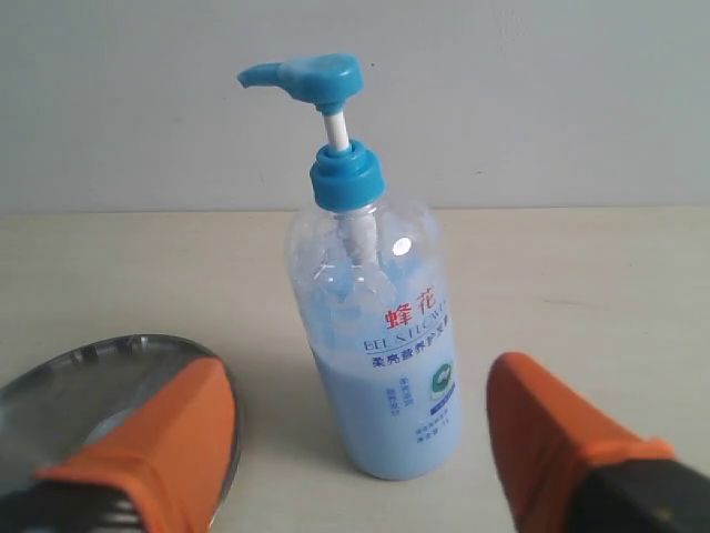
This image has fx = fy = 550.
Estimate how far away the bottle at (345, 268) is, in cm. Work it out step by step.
Actual span ≈ 8.2 cm
Opposite edges: (290, 283), (441, 244)
Span in pixels = √((441 − 290)² + (283 − 244)²) = 156 px
Distance from the camera = focal length × actual span / span in pixels = 550 × 8.2 / 156 = 28.9 cm
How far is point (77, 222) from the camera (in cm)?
72.5
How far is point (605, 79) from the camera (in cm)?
46.6
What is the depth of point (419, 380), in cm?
30.1
